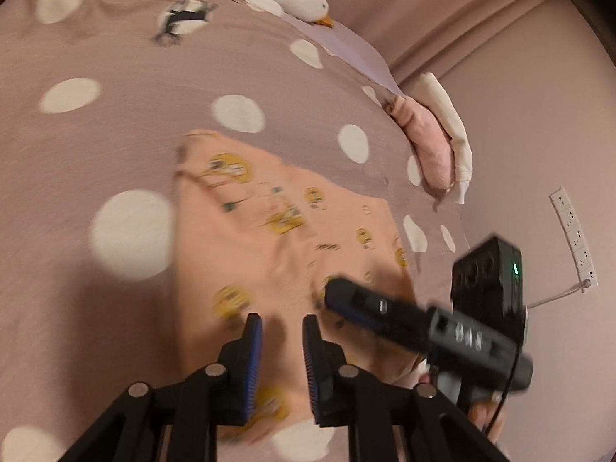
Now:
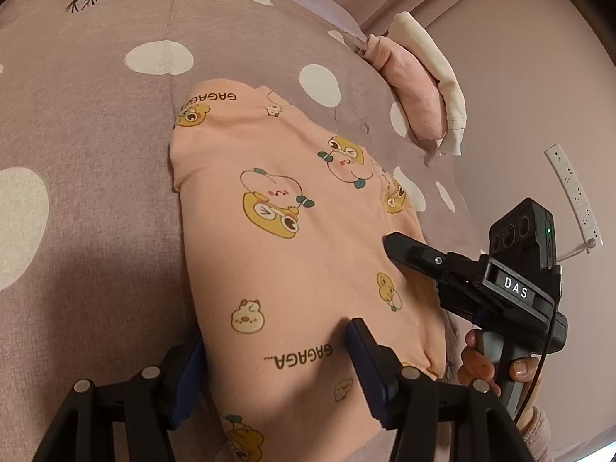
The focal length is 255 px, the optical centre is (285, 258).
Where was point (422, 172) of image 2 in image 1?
[430, 217]
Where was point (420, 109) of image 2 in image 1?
[433, 162]
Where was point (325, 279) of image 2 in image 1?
hidden
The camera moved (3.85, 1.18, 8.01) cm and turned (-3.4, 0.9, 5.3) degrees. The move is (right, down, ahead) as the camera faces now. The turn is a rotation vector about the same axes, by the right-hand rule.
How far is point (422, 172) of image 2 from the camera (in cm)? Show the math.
Match in image 1: (430, 217)
Lens distortion: too large to triangulate
Depth ~ 37.8 cm
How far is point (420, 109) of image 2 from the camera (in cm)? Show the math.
Match in image 1: (433, 162)
Lens distortion: too large to triangulate
Depth ~ 33.9 cm
